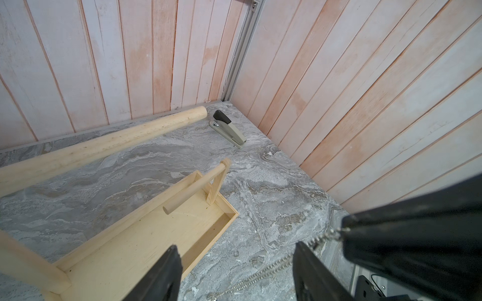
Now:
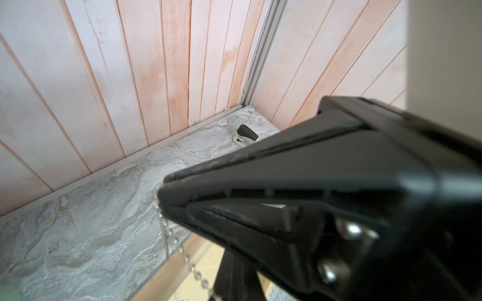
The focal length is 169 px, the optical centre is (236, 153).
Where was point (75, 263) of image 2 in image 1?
[52, 194]
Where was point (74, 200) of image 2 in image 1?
[58, 148]
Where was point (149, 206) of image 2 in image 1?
[126, 161]
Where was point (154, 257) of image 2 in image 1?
[125, 200]
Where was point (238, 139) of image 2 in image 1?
[214, 124]
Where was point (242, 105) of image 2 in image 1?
[222, 100]
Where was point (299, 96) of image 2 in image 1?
[269, 93]
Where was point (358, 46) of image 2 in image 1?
[311, 52]
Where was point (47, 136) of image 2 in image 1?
[43, 85]
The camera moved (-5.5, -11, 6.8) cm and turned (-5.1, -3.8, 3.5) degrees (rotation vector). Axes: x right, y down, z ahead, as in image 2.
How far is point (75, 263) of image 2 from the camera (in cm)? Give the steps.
In image 1: (52, 194)
Lens distortion: small, but non-square pixels can throw off triangulation
Estimated depth ≈ 28.5 cm
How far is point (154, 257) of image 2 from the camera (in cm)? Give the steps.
In image 1: (125, 200)
Lens distortion: small, but non-square pixels can throw off triangulation
Estimated depth ≈ 31.9 cm
